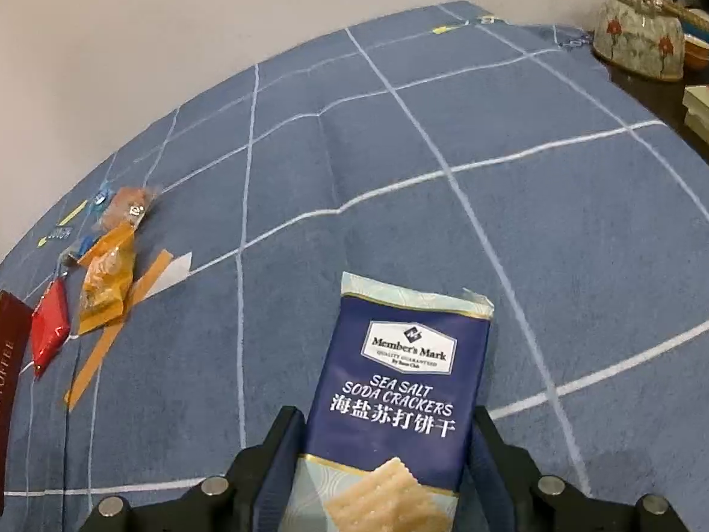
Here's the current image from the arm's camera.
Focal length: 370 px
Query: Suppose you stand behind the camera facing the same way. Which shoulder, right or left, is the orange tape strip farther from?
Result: right
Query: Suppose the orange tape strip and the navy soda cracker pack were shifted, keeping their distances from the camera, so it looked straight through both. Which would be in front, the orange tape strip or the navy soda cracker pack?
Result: the navy soda cracker pack
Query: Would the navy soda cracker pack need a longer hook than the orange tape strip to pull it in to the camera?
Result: no
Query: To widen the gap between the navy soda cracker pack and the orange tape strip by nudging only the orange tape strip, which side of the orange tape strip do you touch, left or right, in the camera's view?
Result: right
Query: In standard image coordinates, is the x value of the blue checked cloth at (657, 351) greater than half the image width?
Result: yes
